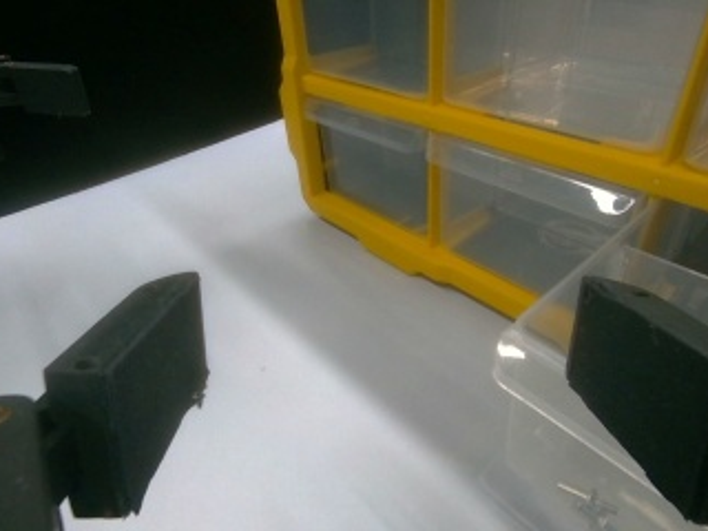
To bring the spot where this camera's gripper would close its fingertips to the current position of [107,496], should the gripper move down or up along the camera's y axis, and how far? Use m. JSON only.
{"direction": "down", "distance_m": 0.025}

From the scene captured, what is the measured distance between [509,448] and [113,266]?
12.73 inches

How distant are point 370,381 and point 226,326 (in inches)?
4.16

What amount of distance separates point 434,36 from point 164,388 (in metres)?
0.23

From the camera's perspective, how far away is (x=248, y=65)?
573 millimetres

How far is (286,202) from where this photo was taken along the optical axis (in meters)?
0.44

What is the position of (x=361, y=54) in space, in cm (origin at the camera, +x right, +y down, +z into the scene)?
(0.5, -13.2, 30.0)

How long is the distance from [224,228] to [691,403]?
380mm

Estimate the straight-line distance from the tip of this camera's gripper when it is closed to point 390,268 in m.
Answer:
0.24

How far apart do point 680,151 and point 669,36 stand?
0.138 ft

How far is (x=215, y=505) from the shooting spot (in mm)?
216

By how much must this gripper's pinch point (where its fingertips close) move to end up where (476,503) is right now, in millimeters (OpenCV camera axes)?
(47, 96, 96)

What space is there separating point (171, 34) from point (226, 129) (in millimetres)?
120

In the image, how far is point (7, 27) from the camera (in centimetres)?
42.4

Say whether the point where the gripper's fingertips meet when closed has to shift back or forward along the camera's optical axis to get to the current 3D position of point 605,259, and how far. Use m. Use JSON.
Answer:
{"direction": "forward", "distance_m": 0.065}

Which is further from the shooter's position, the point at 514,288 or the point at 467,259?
the point at 467,259

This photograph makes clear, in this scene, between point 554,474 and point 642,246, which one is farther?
point 642,246

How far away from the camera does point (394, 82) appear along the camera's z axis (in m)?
0.29

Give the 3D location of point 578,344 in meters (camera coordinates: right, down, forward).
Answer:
(0.044, 0.015, 0.095)

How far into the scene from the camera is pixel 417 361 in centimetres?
27.6

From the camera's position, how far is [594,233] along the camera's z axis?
0.763 feet

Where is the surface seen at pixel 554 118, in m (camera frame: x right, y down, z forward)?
(0.092, -0.068, 0.223)

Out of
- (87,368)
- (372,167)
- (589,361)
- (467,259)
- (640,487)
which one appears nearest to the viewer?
(87,368)

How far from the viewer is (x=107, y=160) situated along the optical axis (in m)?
0.51

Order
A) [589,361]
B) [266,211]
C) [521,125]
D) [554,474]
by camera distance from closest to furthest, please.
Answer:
1. [589,361]
2. [554,474]
3. [521,125]
4. [266,211]

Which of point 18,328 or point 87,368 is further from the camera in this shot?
point 18,328

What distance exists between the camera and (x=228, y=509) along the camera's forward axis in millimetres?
213
